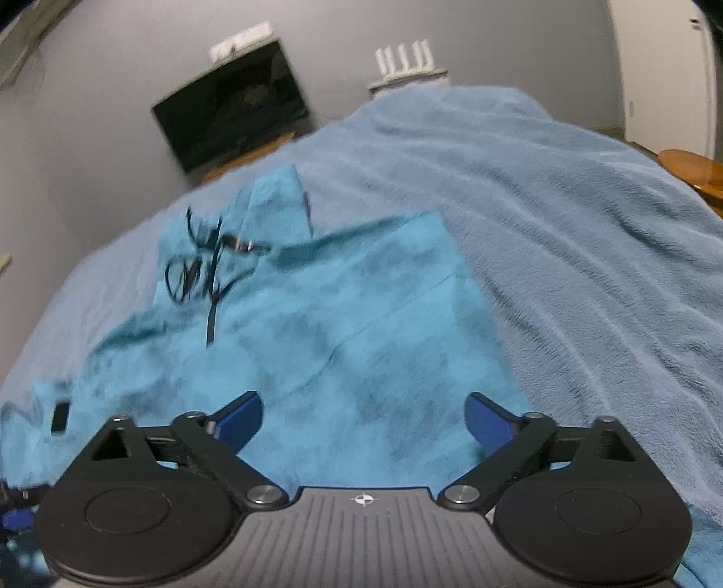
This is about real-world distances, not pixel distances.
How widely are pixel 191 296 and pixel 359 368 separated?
1.069 ft

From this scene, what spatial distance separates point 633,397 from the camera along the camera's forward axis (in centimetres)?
17.5

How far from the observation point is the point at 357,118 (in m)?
0.856

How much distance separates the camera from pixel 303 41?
156.6 centimetres

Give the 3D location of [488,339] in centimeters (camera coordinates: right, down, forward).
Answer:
(9.3, 1.6, 24.9)

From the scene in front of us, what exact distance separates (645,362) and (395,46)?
7.389 ft

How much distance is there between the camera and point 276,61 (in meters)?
1.590

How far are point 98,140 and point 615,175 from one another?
286.5cm

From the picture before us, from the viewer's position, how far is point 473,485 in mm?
62

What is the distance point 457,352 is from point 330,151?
0.668 metres

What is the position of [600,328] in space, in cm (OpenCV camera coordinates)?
(18.4, 0.7, 22.3)

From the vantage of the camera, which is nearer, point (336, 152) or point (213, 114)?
point (336, 152)

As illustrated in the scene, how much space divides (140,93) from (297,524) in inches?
103.97

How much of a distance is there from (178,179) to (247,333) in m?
2.290

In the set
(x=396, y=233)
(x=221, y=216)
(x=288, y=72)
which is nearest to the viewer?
(x=396, y=233)

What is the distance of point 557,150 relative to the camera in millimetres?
377

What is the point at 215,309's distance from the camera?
430 millimetres

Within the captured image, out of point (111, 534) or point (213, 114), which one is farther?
point (213, 114)

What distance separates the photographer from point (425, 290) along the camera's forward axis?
309 millimetres

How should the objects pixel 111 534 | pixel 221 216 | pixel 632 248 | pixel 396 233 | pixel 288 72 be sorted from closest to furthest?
pixel 111 534 < pixel 632 248 < pixel 396 233 < pixel 221 216 < pixel 288 72

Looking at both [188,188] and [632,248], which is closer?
[632,248]

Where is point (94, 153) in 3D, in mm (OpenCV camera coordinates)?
(-2010, -1229, 1723)

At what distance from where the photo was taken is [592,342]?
0.218 metres
